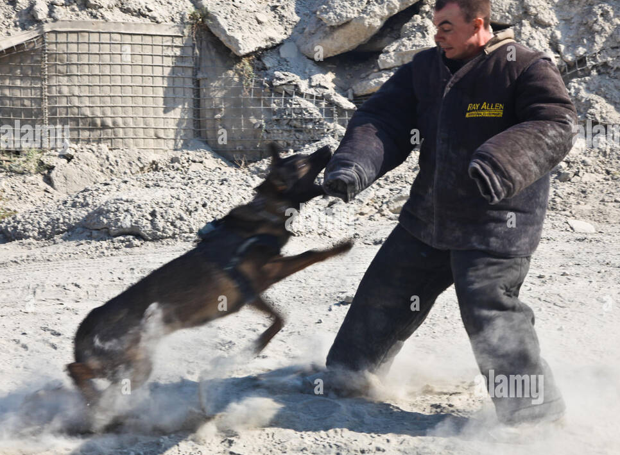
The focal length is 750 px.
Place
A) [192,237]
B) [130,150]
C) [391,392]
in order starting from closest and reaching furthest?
[391,392] → [192,237] → [130,150]

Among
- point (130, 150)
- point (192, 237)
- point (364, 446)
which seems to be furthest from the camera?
point (130, 150)

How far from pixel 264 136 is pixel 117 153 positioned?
5.27ft

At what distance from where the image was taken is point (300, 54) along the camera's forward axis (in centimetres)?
876

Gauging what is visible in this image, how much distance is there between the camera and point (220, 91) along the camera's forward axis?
8.54m

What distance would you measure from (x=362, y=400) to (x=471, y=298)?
87cm

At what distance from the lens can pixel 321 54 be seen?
8.65 metres

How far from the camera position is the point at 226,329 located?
15.5 feet

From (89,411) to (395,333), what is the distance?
4.80 feet

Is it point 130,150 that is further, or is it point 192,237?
point 130,150

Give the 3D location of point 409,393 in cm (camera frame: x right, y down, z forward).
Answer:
(51, 85, 381)

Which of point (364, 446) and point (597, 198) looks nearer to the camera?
point (364, 446)

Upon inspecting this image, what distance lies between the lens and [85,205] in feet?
23.1

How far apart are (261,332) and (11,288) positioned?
2.15 meters

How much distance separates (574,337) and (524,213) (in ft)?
5.09

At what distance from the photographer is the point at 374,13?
8.39 metres

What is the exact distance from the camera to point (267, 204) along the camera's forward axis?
3.56m

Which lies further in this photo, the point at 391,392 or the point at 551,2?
the point at 551,2

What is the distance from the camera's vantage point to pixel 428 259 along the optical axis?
347 centimetres

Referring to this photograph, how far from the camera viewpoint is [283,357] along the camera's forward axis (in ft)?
14.2

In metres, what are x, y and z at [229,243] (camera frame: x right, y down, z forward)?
(-0.38, 0.07, 3.52)

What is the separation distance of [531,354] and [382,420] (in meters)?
0.74

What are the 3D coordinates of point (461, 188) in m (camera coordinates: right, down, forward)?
(0.65, -0.17, 3.24)
